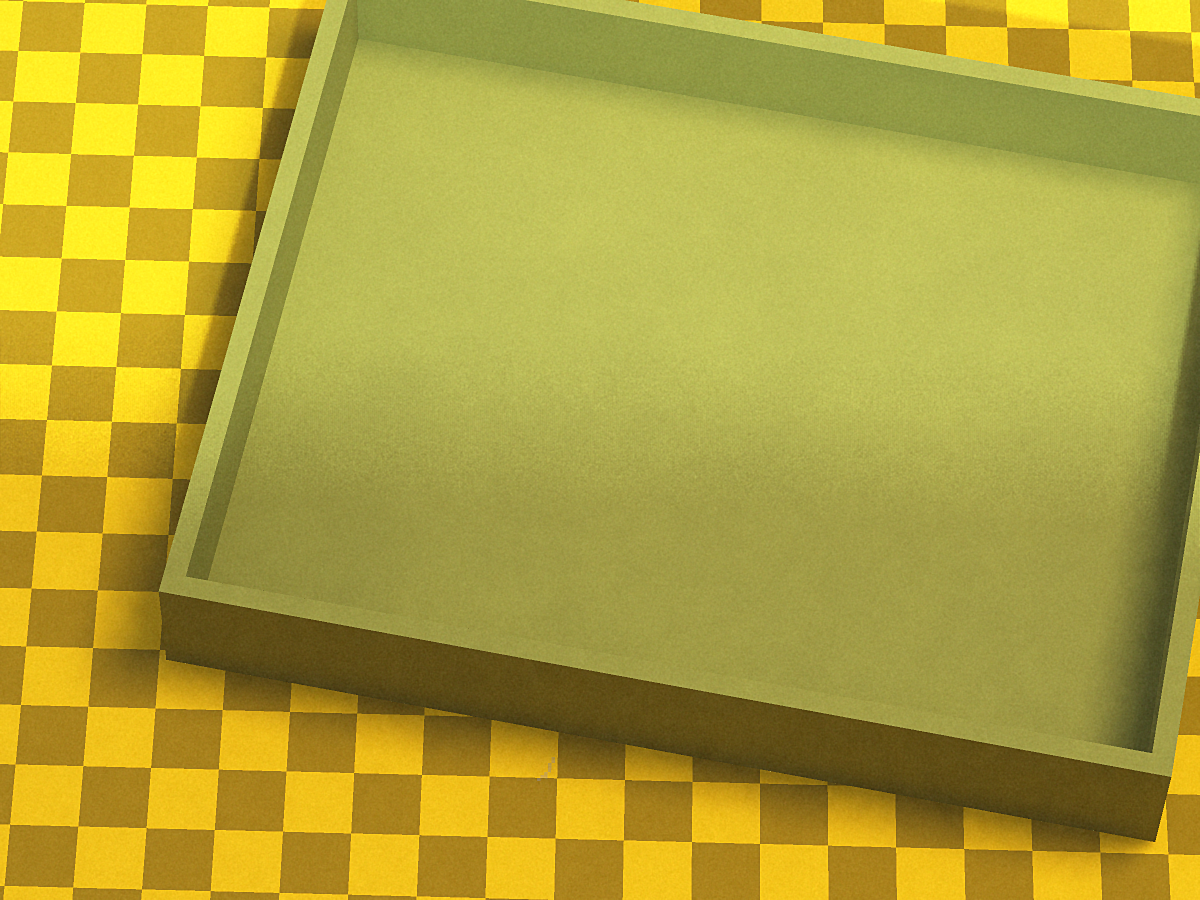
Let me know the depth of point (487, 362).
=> 96.0 cm.
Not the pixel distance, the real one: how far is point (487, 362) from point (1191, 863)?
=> 16.8 cm.
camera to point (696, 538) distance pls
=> 94.1 cm.
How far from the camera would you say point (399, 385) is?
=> 95.7 cm.
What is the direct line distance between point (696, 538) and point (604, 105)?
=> 10.2 cm.
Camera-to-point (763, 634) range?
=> 93.0 cm.
